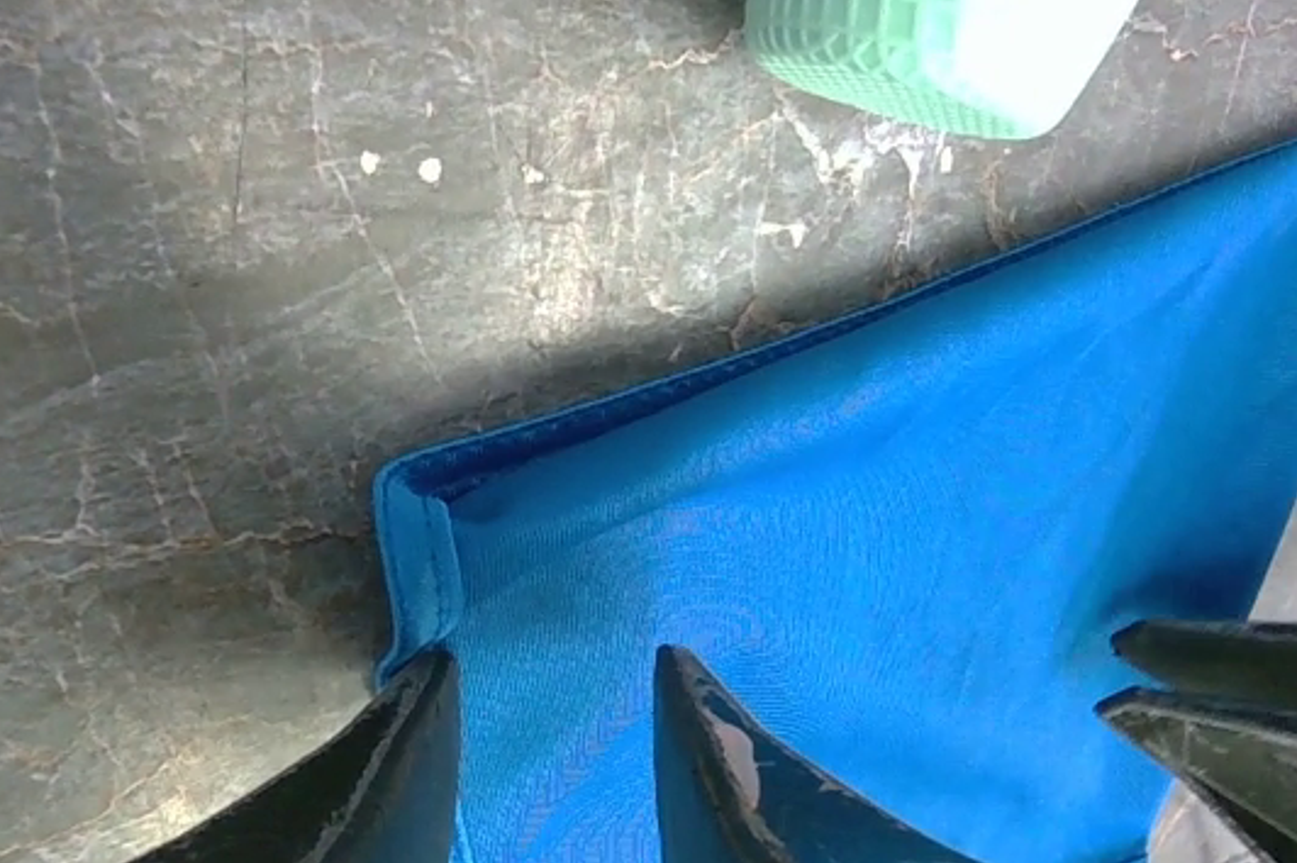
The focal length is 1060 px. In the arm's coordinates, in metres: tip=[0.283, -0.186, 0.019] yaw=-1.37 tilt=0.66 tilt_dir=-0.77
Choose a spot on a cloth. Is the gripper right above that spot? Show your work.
Cloth: at (878, 510)
Where the gripper would land: (514, 639)
Gap right in the image ≈ 0.077 m
Gap up in the image ≈ -0.001 m
Image right, in the arm's axes = (cos(yaw), sin(yaw)) = (cos(-1.37), sin(-1.37)) = (0.199, -0.980)
Image up, in the arm's axes = (-sin(yaw), cos(yaw)) = (0.980, 0.199)
Move = gap right * image right + gap up * image up = 0.077 * (0.199, -0.980) + (-0.001) * (0.980, 0.199) = (0.014, -0.076) m
Target = tip + move = (0.283, -0.186) + (0.014, -0.076) = (0.297, -0.262) m
Distance to move = sqrt(0.014^2 + (-0.076)^2) = 0.077 m
Lined up (within 0.02 m)? 0.077 >= 0.02, so no
